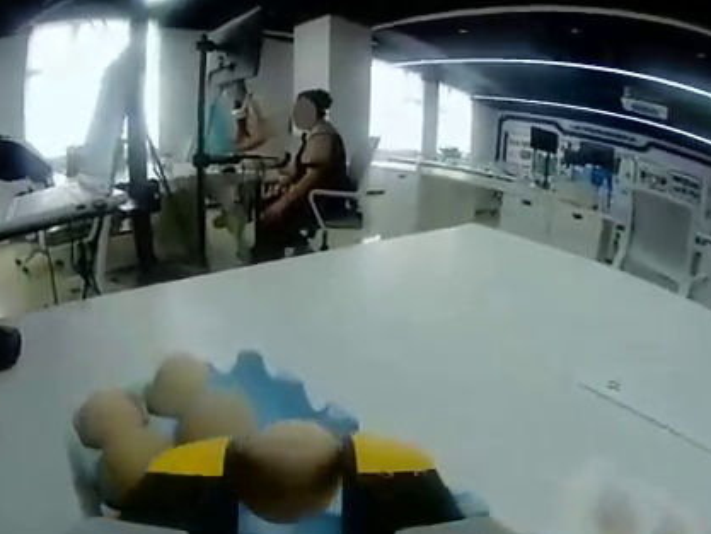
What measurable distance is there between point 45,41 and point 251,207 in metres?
3.514

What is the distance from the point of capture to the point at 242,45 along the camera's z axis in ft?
4.353

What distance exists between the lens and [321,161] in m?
1.880

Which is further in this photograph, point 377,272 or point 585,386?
point 377,272

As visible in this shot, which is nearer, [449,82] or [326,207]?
[326,207]

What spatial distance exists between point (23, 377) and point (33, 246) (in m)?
3.624

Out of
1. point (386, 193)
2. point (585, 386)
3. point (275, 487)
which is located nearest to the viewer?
point (275, 487)

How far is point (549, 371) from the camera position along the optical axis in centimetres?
31.6

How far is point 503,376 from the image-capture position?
0.307m

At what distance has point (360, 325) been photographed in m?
0.378

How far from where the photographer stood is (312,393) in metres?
0.264

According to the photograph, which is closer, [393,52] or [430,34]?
[430,34]

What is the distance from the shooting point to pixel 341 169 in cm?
196.1

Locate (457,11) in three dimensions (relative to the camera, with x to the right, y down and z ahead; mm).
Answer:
(1309, -2855, 3212)

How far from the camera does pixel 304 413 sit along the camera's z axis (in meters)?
0.210

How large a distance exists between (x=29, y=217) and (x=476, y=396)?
523 millimetres

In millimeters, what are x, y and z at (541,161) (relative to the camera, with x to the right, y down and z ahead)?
(3015, -1635, 5000)

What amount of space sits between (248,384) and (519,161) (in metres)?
6.676

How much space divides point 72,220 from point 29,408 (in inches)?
10.41

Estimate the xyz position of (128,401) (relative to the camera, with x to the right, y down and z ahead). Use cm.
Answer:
(-12.3, 7.7, 16.1)

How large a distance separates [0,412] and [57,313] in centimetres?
18.3

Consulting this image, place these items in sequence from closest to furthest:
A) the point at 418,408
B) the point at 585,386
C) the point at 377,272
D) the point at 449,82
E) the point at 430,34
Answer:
the point at 418,408
the point at 585,386
the point at 377,272
the point at 430,34
the point at 449,82

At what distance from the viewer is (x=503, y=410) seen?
10.25 inches
